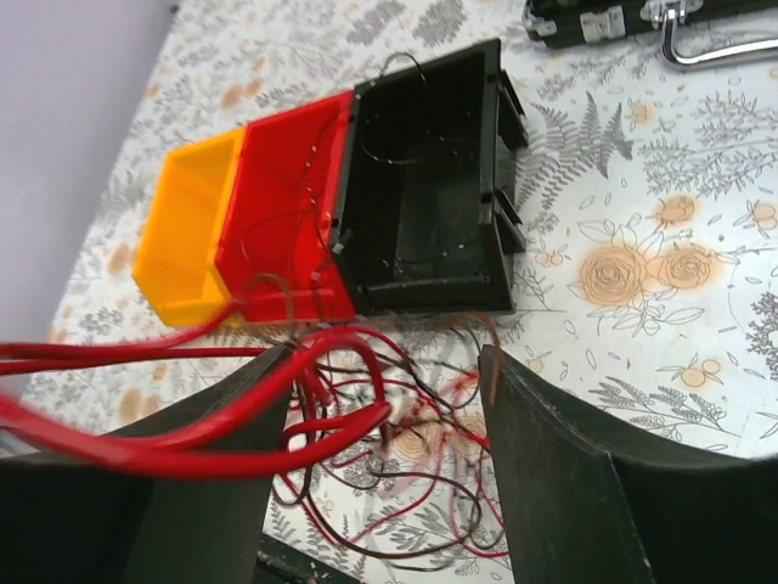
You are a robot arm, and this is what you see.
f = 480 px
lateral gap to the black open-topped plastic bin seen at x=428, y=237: 32 millimeters to the right
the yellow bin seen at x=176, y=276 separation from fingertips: 410 millimeters
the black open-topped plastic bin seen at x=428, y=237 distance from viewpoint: 386 millimeters
